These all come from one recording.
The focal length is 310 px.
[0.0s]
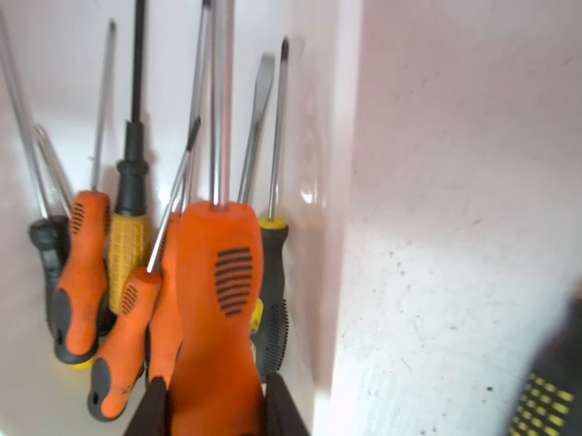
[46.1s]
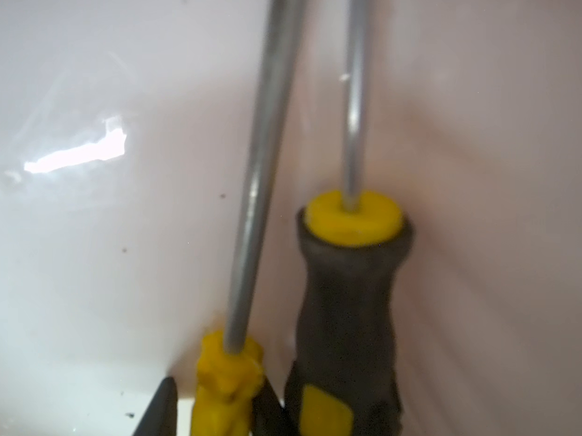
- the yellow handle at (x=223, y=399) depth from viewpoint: 0.078 meters.
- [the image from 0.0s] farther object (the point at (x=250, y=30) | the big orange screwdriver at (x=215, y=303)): The point at (x=250, y=30).
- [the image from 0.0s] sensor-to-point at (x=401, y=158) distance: 0.179 meters.
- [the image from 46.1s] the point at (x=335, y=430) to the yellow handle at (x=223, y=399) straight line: 0.027 meters.
